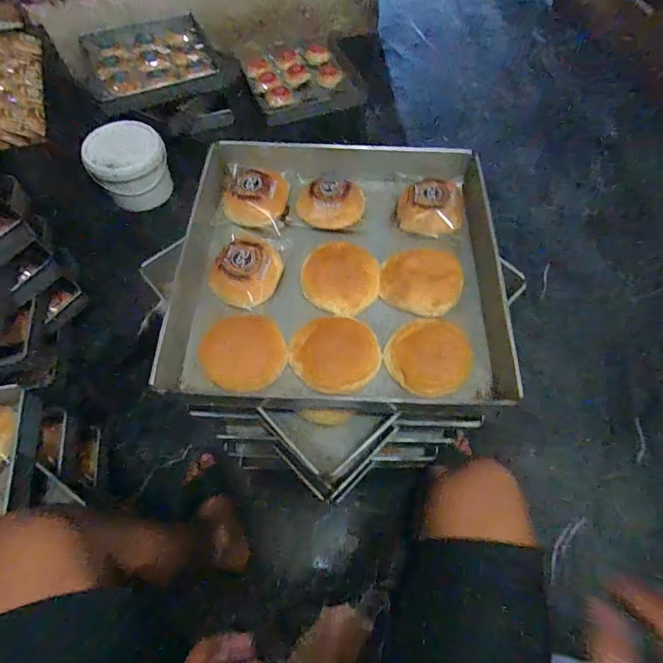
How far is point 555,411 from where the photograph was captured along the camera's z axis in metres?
1.048

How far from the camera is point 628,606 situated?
0.341m

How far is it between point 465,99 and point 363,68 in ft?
1.465

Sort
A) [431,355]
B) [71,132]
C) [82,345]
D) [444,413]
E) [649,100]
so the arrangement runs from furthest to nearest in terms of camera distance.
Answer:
[649,100]
[71,132]
[82,345]
[444,413]
[431,355]

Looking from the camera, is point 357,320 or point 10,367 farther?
point 10,367

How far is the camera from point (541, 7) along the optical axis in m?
1.868

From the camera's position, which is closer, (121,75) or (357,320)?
(357,320)

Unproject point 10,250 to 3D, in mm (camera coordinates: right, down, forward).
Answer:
(-643, -162, 824)

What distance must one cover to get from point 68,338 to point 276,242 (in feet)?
2.432

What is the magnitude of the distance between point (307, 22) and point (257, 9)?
0.206 m

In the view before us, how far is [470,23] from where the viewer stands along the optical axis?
1900 millimetres

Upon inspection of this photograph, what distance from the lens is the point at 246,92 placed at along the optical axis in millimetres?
1561

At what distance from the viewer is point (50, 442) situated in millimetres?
702

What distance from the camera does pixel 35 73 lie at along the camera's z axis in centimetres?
132.9

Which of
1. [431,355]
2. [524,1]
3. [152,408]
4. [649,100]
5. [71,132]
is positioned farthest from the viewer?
[524,1]

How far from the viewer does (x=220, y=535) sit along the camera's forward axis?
800 mm

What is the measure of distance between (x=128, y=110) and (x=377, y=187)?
1.185m

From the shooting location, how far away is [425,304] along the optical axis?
1.821 ft

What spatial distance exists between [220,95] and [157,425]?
1.251 meters

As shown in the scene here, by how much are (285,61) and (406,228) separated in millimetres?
1413

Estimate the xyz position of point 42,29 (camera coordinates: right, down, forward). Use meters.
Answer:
(-0.956, -0.998, 1.357)

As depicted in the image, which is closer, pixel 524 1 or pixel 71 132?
pixel 71 132

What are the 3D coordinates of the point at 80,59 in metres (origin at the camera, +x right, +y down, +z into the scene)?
(-0.871, -0.944, 1.428)
